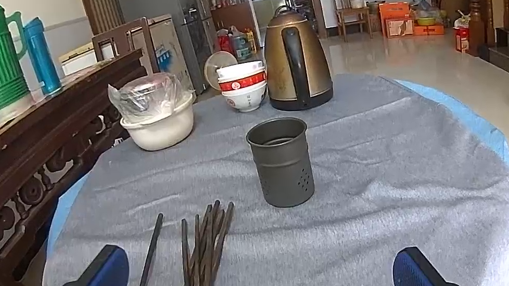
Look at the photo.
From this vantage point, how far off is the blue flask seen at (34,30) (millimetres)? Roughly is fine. 689 mm.
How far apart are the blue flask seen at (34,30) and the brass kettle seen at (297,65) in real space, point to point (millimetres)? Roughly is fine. 732 mm.
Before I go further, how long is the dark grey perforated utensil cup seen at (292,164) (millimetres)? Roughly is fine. 126 mm.
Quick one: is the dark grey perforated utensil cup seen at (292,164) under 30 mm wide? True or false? False.
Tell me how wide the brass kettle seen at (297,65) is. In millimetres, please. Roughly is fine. 138 mm.
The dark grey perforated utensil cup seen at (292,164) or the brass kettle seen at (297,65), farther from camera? The brass kettle.
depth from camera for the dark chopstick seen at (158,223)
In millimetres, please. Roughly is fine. 459 mm.
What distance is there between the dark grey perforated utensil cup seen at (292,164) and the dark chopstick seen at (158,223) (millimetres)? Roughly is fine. 219 mm.
